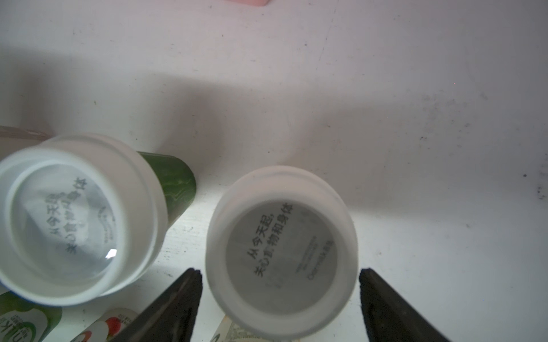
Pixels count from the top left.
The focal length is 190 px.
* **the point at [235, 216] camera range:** 8 centimeters
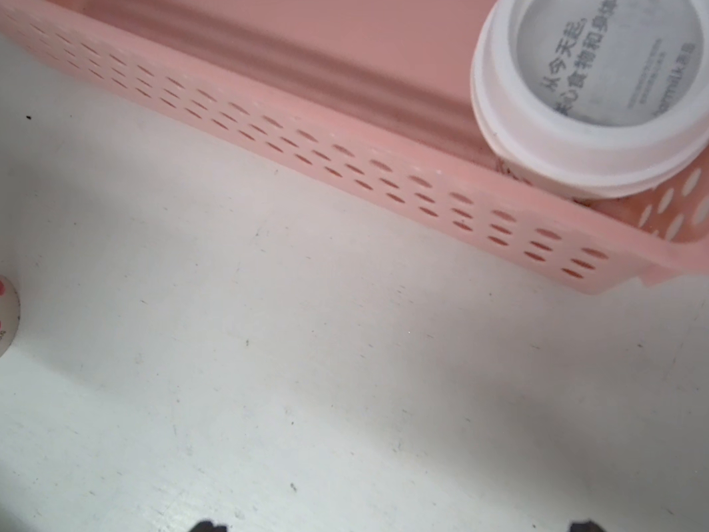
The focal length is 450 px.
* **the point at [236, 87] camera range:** 14 centimeters
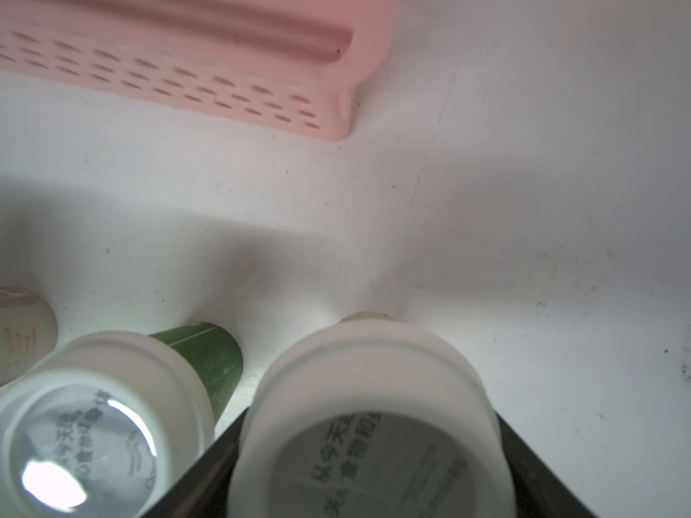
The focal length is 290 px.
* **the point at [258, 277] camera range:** 17 centimeters
